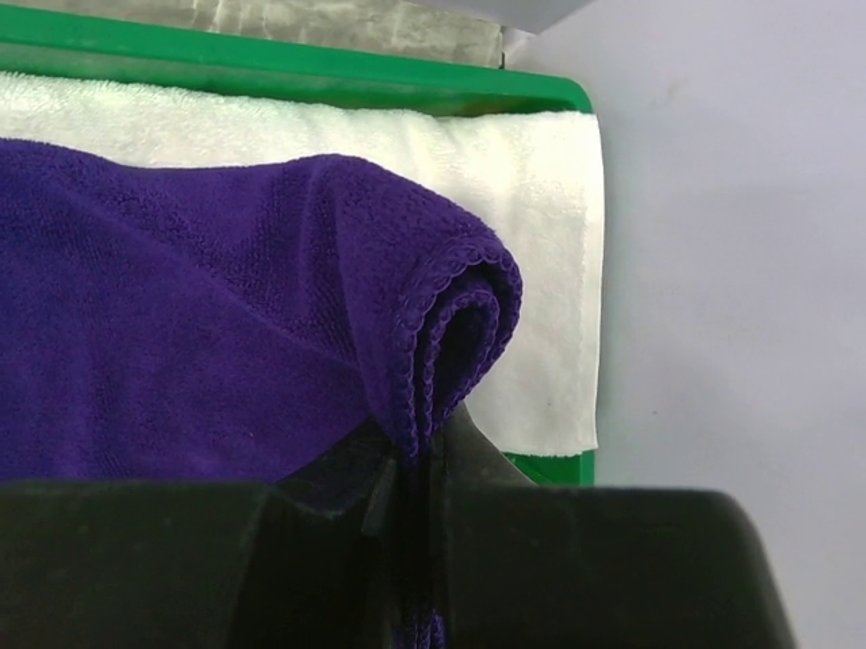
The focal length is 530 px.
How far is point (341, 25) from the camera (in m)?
0.28
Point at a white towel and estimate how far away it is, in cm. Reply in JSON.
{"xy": [524, 172], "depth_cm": 25.8}
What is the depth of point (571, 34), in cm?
31.0
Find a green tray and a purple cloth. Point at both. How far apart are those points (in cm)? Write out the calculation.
Green tray: pixel (49, 43), depth ~ 17.2 cm
Purple cloth: pixel (206, 323), depth ~ 16.3 cm
Offset across the image ~ 10.7 cm
Depth offset = 17.2 - 16.3 = 0.9 cm
Straight-line distance = sqrt(offset across the image**2 + depth offset**2) = sqrt(10.7**2 + 0.9**2) = 10.7 cm
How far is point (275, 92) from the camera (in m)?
0.22
